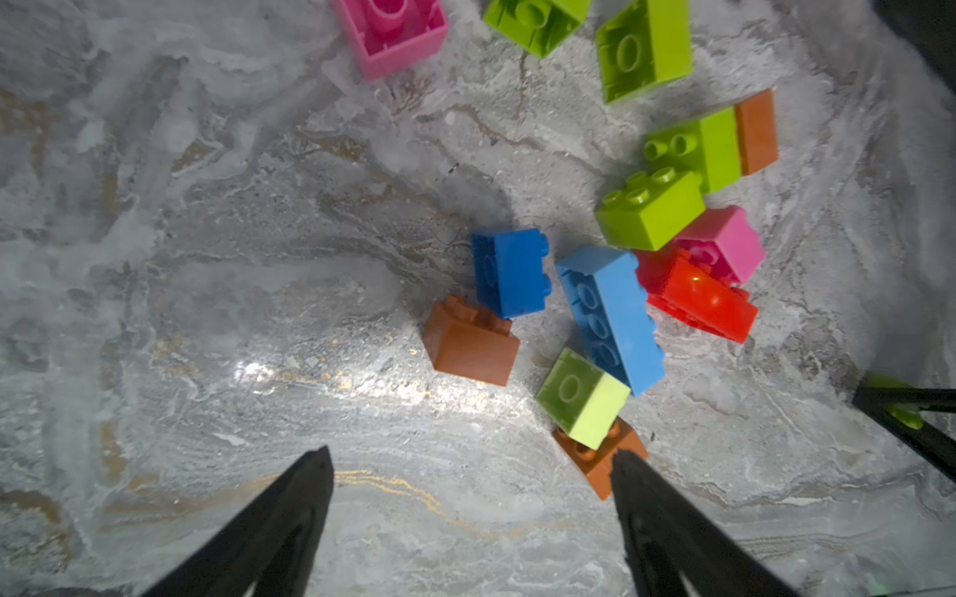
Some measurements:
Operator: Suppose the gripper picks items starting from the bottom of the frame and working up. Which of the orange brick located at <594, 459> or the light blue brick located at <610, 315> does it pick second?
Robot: The light blue brick
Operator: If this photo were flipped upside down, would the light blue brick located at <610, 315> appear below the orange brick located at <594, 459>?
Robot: Yes
